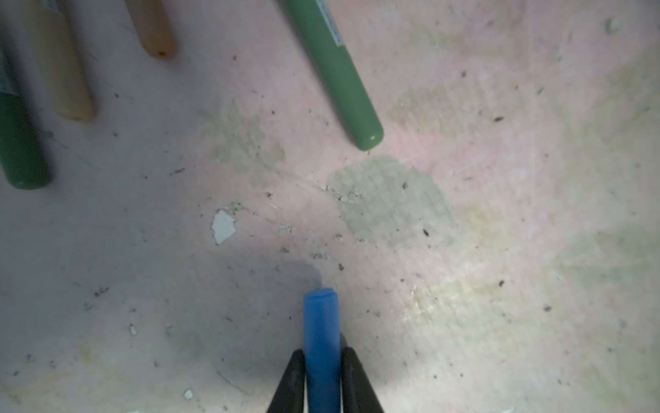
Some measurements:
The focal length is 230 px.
Prompt: I want to know how far the point at x=560, y=153 is from the camera. Use millimeters.
Response: 82 mm

Prompt: Would you say the point at x=140, y=298 sits under 40 mm away from the camera?
Response: no

Prompt: the camera and the point at x=515, y=396 less than 40 mm apart?
Response: no

Prompt: Checking: how far is the point at x=96, y=341 from my camera right now? Use millimeters.
Response: 103 mm

Prompt: What's the depth to the point at x=169, y=329? Use millimeters.
Response: 100 mm

Prompt: What distance separates the point at x=64, y=121 from the point at x=140, y=298? Use millimeters.
Response: 71 mm

